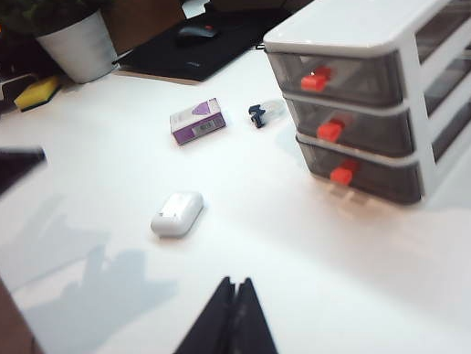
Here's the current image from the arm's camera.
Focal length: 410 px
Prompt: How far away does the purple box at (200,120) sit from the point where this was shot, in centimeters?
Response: That's 57.6 centimeters.

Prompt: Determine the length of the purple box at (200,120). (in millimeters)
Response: About 73 millimeters.

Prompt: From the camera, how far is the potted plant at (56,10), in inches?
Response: Approximately 35.7 inches.

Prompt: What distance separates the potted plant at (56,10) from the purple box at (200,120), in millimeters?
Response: It's about 558 millimeters.

